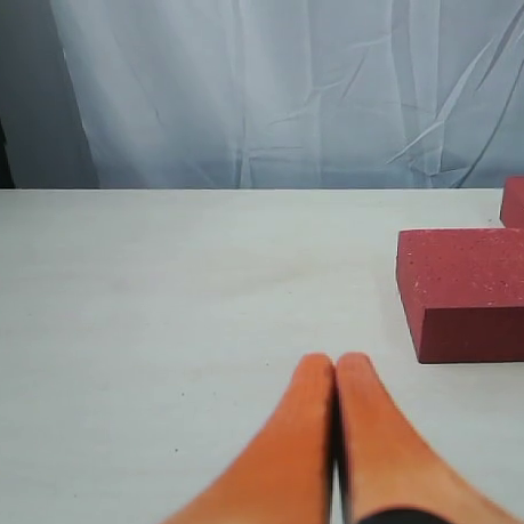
<question>Is the brick located at column 491, row 293 less than 10 centimeters from where the fingers end?</question>
<answer>no</answer>
